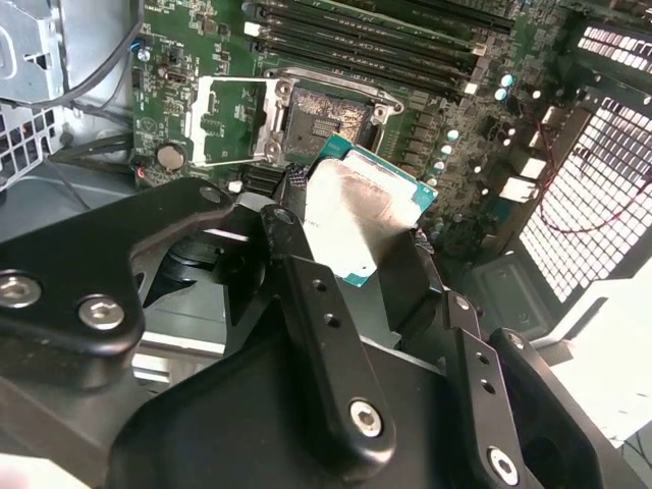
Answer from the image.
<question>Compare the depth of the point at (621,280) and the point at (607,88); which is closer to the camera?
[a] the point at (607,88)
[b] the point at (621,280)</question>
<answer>b</answer>
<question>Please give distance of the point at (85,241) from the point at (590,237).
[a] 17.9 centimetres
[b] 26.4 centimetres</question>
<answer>b</answer>
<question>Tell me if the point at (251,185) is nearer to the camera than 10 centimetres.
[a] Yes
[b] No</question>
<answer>b</answer>
